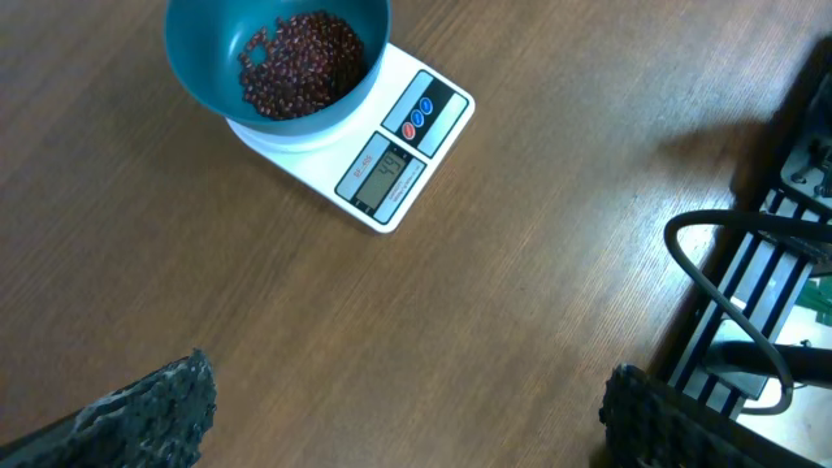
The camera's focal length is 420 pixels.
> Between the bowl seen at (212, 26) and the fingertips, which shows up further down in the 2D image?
The fingertips
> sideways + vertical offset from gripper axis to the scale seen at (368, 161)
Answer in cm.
Left 4.3 centimetres, down 3.5 centimetres
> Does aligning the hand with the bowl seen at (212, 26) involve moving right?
No
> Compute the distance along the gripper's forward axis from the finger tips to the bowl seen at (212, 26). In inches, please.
~12.6 inches
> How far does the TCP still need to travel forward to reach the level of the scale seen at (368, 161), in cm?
~29.6 centimetres
